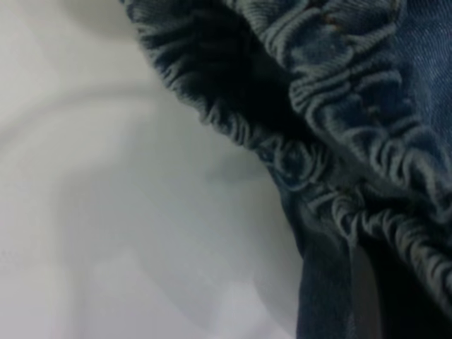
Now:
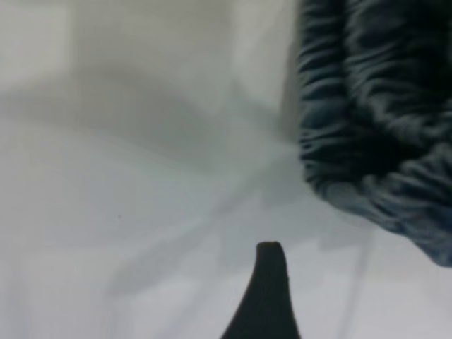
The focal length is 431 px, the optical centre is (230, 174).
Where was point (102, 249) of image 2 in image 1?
out of view
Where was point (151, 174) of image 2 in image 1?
out of view
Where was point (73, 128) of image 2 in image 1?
out of view
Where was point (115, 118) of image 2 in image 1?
out of view
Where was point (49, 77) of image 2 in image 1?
out of view
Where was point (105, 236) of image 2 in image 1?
out of view
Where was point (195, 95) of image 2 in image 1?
out of view
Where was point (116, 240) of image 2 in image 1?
out of view
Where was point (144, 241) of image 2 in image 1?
out of view
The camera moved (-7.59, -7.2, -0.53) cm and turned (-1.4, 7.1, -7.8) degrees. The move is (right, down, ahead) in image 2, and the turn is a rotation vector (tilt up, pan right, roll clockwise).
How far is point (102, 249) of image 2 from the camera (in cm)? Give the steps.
Same point in image 1: out of view, so can't triangulate
Estimated depth ≈ 12.9 cm
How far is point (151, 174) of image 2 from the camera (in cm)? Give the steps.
Same point in image 1: out of view, so can't triangulate
Estimated depth ≈ 12.8 cm
